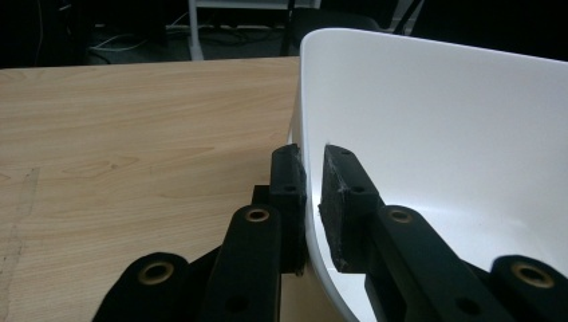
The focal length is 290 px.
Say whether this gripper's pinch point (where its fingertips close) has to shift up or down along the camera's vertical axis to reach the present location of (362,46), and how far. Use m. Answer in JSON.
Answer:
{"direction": "up", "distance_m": 0.086}

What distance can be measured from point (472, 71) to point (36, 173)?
1.199ft

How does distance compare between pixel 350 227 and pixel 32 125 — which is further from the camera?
pixel 32 125

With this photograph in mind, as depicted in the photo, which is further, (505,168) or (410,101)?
(505,168)

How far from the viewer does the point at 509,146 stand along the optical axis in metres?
0.241

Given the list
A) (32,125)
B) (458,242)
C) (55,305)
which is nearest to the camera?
(55,305)

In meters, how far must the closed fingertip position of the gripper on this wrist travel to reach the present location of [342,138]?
0.129

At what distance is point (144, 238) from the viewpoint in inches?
8.70

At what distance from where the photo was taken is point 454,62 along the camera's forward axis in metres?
0.209

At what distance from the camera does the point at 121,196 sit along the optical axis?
0.246 m

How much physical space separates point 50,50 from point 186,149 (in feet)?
3.632

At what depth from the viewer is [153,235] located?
223 mm

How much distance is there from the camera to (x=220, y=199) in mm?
256

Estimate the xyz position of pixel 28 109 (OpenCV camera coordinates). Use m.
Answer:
(-0.274, -0.056, 0.310)

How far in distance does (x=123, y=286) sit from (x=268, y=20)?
7.617 ft

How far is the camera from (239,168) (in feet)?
0.937

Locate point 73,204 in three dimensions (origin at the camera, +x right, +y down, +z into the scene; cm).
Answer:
(-17.1, 3.6, 23.5)

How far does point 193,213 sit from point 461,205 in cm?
23.9

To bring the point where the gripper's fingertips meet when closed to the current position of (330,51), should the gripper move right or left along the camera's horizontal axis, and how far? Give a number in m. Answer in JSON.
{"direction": "right", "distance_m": 0.022}

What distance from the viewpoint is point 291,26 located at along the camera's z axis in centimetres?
104.9

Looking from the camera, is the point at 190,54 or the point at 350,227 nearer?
the point at 350,227

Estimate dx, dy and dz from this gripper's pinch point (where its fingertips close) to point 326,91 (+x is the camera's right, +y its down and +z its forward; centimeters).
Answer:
(2.1, -5.7, 10.0)

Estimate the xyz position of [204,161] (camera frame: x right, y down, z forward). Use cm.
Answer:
(-7.7, 0.1, 28.7)

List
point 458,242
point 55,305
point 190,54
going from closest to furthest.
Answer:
1. point 55,305
2. point 458,242
3. point 190,54

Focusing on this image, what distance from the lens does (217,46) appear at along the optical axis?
1.840 meters

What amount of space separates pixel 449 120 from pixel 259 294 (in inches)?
9.15

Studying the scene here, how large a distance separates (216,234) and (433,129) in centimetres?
19.4
